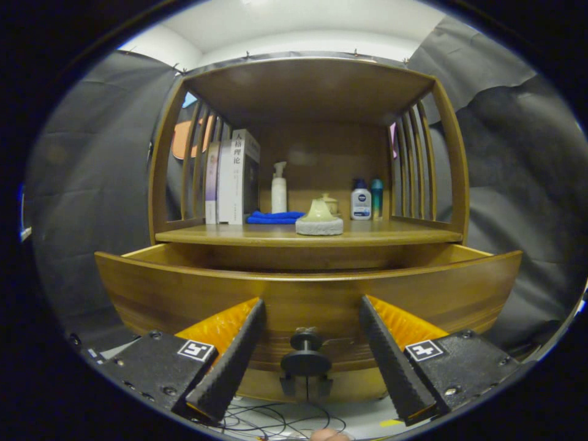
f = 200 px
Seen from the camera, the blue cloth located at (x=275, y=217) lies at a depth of 465 mm.
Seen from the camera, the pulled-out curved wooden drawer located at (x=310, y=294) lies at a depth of 141 mm.
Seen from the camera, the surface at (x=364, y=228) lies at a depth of 367 mm.
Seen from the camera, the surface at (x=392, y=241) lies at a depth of 252 mm.
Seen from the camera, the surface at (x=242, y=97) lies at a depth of 403 mm.
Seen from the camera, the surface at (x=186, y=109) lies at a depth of 945 mm.
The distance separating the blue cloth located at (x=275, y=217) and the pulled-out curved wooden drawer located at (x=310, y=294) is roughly 338 mm.
